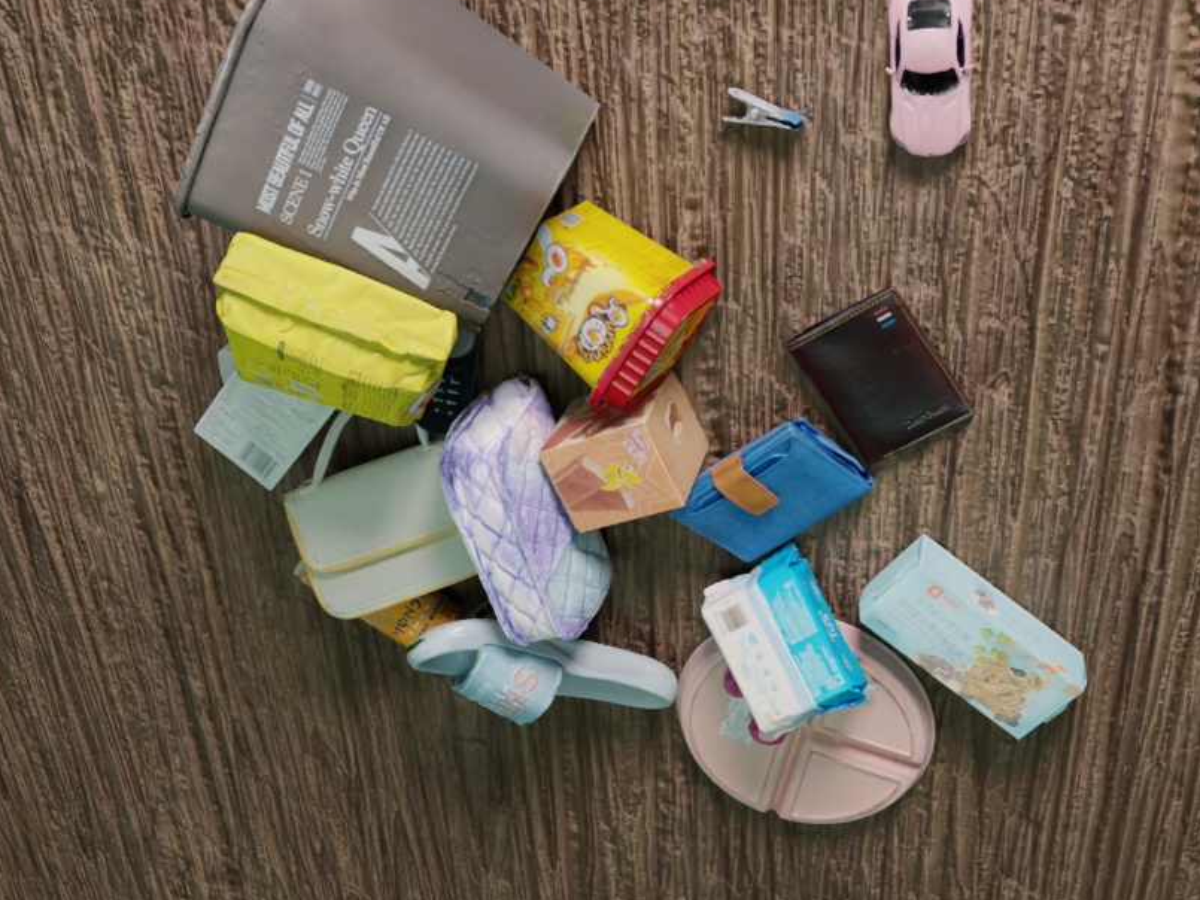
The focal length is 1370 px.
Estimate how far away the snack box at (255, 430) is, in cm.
114.1
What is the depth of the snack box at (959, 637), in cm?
109.5
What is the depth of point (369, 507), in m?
1.109
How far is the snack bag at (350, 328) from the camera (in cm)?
97.4
